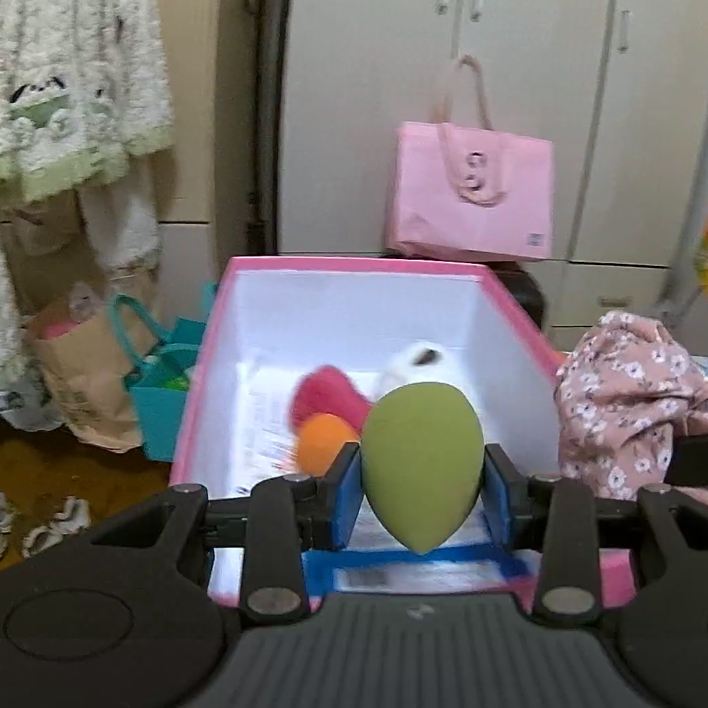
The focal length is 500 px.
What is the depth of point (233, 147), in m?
1.130
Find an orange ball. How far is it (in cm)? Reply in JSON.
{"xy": [324, 434], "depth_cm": 29.9}
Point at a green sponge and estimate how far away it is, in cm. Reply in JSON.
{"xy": [420, 446], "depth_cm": 14.0}
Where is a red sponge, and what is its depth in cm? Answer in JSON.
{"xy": [328, 392], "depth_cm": 33.8}
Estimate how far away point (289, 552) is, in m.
0.075
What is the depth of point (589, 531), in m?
0.082
